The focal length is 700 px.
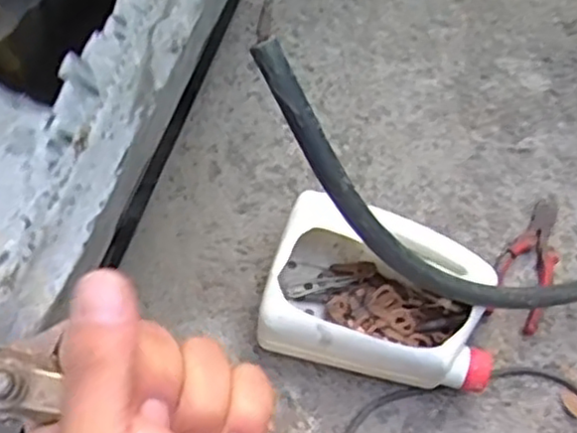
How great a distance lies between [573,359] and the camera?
2.451 feet

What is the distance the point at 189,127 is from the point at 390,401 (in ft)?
1.337

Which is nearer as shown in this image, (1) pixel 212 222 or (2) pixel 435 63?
(1) pixel 212 222

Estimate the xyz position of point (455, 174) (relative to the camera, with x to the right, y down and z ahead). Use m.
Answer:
(0.204, -0.052, 0.858)

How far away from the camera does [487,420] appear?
71.6 cm

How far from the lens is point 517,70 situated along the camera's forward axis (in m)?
0.937

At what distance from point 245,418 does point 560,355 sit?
0.584 metres

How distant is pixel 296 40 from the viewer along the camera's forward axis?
3.159ft

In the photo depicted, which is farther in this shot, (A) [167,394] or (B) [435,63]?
(B) [435,63]

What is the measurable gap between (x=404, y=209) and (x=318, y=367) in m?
0.222

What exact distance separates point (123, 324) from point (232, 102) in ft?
2.310

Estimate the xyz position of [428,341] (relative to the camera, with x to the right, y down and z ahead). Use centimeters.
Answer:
(14.6, 13.0, 73.1)

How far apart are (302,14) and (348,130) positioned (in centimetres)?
22.4

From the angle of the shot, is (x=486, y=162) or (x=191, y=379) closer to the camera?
(x=191, y=379)

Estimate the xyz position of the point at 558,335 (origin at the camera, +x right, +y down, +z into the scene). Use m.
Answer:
(0.291, 0.128, 0.760)

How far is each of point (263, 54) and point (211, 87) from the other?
40.8cm

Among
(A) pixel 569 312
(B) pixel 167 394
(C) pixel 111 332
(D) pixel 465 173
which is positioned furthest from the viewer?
(D) pixel 465 173

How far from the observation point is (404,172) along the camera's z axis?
0.851 meters

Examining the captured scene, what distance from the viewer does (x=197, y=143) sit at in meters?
0.863

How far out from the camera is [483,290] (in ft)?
2.186

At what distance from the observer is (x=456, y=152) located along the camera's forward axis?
878mm

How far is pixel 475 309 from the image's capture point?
0.690 meters

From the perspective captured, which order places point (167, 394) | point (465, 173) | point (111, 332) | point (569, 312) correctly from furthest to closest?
point (465, 173), point (569, 312), point (167, 394), point (111, 332)
